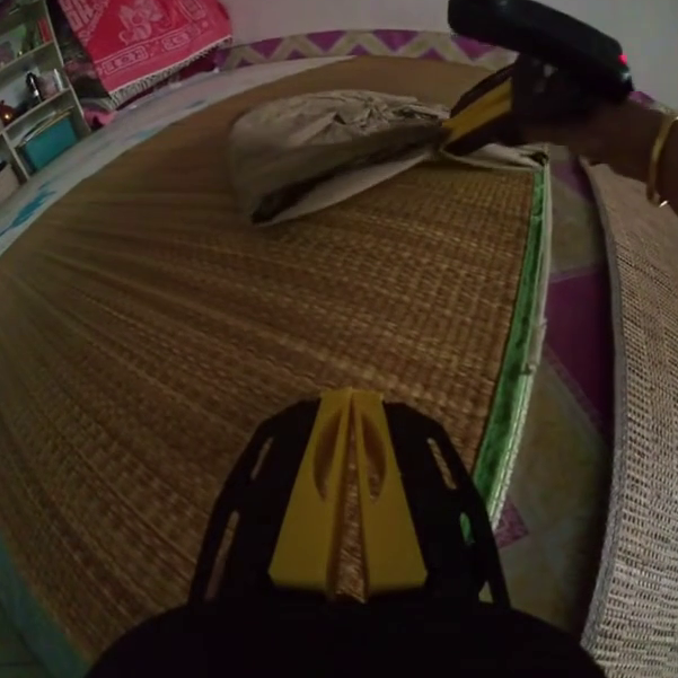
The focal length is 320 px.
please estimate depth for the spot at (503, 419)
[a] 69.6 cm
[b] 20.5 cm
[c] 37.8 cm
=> b
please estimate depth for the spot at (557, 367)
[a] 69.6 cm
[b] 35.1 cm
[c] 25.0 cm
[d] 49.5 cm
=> c
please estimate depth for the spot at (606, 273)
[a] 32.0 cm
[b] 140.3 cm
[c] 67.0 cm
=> a
